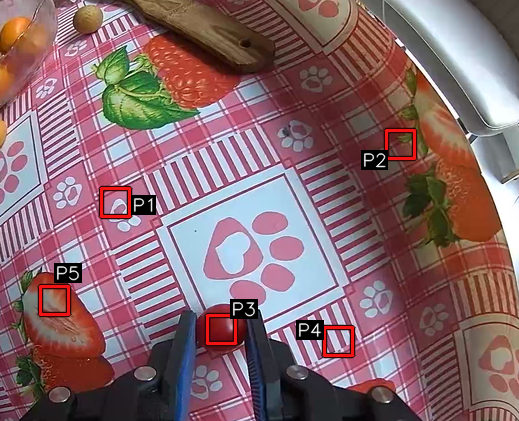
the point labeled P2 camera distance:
14 centimeters
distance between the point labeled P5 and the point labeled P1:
7 centimeters
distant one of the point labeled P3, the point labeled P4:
the point labeled P4
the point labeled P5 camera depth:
12 centimeters
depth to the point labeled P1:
14 centimeters
